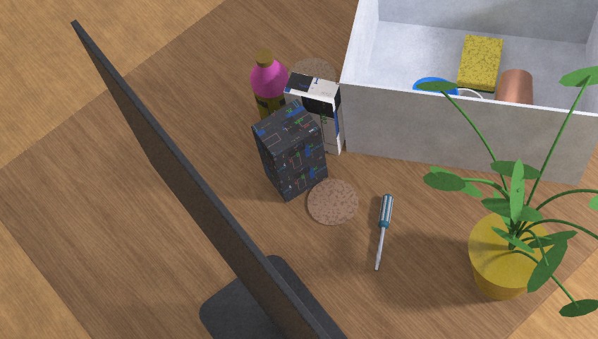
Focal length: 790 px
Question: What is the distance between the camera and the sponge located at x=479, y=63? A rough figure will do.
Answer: 5 ft

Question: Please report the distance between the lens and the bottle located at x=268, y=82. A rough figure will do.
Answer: 4 ft

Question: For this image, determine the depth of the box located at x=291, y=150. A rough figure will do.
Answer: 4 ft

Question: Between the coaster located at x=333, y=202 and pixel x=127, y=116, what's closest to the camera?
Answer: pixel x=127, y=116

